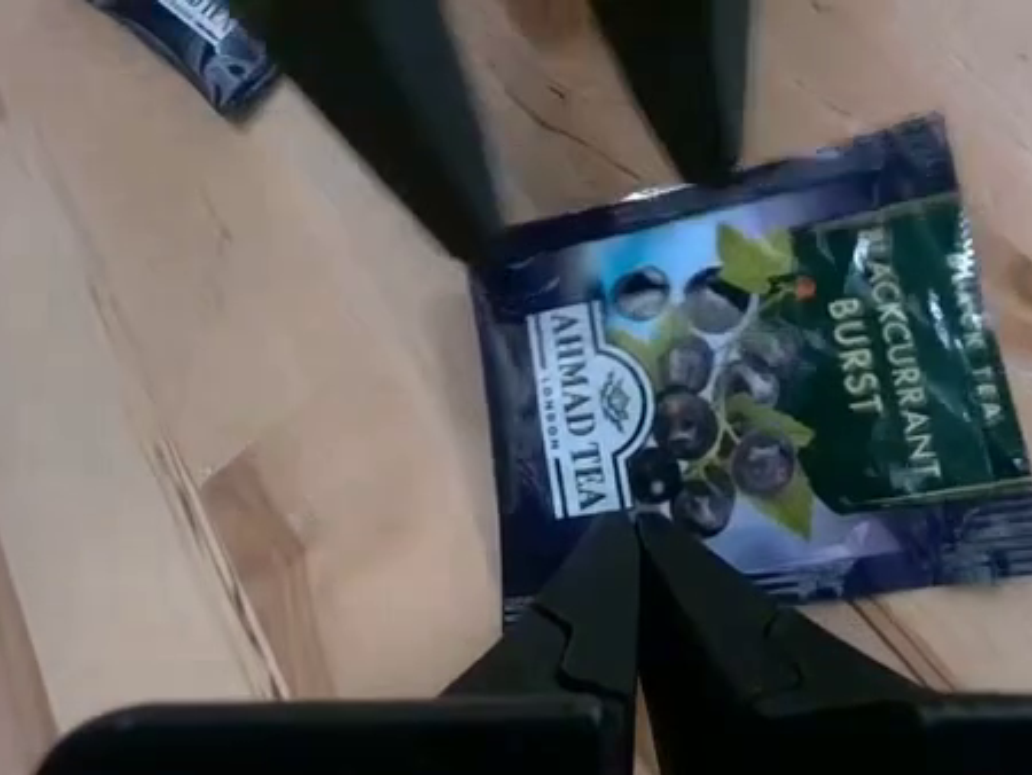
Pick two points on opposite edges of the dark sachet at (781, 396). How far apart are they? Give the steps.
Physical size ≈ 7.4 cm
Endpoints: (497, 467), (995, 343)
Size in pixels = √((995 - 497)² + (467 - 343)²) = 513 px
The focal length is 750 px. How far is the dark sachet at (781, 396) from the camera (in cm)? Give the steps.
Distance = focal length · physical size / size in pixels = 750 · 7.4 / 513 = 10.8 cm
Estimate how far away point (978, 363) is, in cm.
10.1
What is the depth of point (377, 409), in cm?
12.8
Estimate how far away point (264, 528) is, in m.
0.128
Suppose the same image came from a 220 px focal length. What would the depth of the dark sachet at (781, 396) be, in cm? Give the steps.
Distance = focal length · physical size / size in pixels = 220 · 7.4 / 513 = 3.2 cm
